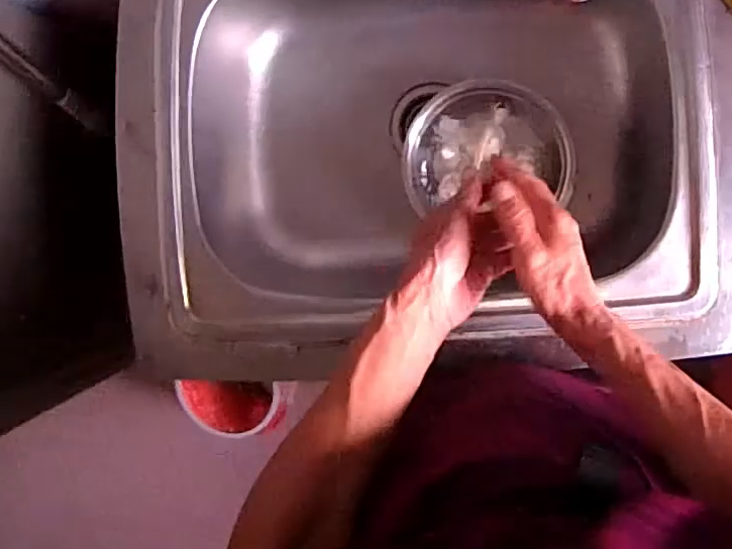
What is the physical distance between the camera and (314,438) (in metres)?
0.45

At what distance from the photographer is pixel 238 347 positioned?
2.224 ft

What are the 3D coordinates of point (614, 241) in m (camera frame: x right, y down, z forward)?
(0.302, -0.039, 0.715)

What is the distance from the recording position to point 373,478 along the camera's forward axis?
1.371ft

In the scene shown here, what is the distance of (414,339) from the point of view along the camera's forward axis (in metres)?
0.48

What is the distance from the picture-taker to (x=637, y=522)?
30.6 centimetres

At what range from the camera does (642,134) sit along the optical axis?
64.7 centimetres

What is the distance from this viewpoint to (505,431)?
1.428 ft

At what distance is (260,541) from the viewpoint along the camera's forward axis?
0.41 meters

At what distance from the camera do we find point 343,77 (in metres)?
0.76
